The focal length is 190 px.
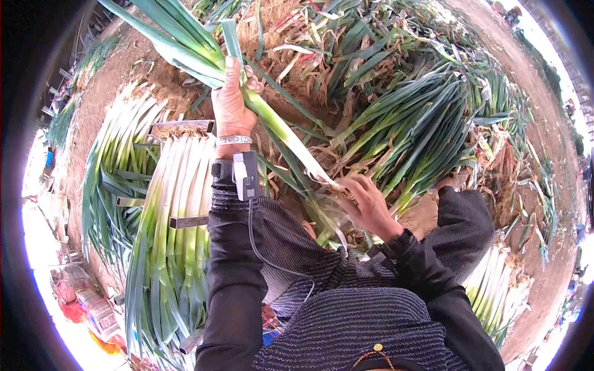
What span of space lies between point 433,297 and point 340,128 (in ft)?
2.338

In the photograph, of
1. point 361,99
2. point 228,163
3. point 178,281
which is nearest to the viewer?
point 228,163

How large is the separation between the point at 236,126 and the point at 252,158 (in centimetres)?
6.7

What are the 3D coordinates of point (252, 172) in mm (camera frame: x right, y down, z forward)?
(-87, -27, 257)

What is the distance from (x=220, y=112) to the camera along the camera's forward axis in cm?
25.5

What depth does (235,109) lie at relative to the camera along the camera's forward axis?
254 millimetres

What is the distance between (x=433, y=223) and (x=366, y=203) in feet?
2.047

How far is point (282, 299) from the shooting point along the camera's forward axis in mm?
361

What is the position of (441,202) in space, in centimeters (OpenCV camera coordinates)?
(48.4, 4.2, 60.7)

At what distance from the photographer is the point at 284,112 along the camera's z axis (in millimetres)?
821

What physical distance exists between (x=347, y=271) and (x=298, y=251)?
5.08 inches

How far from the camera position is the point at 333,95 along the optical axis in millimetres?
797

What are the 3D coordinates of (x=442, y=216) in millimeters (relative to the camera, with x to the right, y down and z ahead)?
(438, 85, 547)

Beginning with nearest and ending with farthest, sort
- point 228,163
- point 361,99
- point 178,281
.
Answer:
point 228,163 → point 178,281 → point 361,99

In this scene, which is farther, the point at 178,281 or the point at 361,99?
the point at 361,99

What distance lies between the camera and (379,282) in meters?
0.381

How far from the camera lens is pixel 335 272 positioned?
15.76 inches

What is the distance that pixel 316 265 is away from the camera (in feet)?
1.288

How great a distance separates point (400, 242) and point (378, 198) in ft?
0.333

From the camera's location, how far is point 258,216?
1.000ft

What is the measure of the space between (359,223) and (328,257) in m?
0.107

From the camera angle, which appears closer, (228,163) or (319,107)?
(228,163)
